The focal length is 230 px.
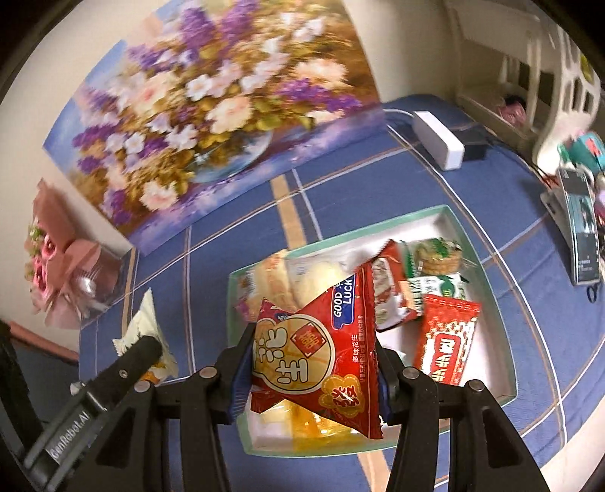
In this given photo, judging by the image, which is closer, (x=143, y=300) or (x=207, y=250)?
(x=143, y=300)

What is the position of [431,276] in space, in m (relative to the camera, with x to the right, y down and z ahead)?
(0.127, 0.011, 0.212)

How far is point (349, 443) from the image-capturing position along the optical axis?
17.9cm

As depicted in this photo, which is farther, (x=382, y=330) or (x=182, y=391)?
(x=382, y=330)

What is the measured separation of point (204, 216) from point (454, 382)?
1.576 feet

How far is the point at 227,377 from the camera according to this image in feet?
0.249

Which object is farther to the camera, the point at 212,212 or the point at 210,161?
the point at 212,212

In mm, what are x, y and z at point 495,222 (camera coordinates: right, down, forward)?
(252, -58, 229)

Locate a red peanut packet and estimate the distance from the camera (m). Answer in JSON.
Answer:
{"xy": [321, 359], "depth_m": 0.088}

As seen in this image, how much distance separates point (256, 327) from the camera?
105mm

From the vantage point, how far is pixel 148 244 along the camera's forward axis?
0.440m

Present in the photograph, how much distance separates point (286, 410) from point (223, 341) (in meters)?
0.138

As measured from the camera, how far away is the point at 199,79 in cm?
23.6

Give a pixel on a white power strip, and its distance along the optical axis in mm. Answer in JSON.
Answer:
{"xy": [438, 139], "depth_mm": 263}

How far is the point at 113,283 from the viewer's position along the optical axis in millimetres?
450

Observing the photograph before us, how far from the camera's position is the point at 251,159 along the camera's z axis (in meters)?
0.364

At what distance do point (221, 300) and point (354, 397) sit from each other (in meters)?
0.287

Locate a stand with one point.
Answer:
(559, 212)

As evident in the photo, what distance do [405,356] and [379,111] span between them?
383 mm

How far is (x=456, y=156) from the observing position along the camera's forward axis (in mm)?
255
